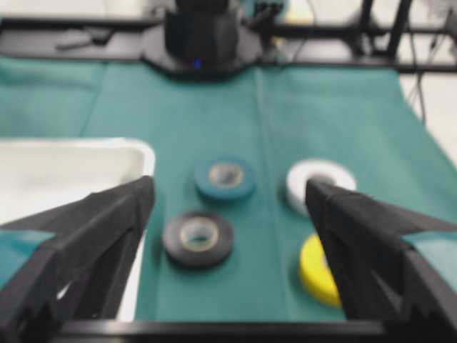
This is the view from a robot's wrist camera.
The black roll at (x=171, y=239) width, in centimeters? Around 7.0 cm.
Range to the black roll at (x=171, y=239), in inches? Around 17.7 in.
